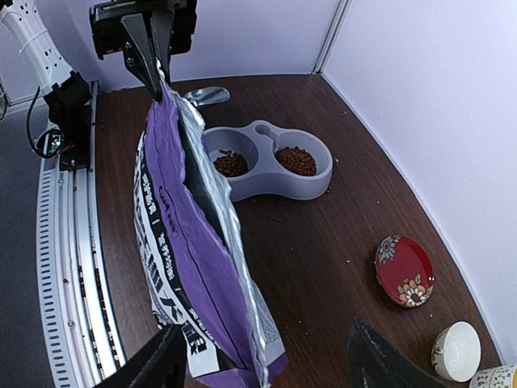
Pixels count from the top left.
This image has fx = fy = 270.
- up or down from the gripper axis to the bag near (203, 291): down
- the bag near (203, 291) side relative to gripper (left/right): left
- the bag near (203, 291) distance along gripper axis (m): 0.049
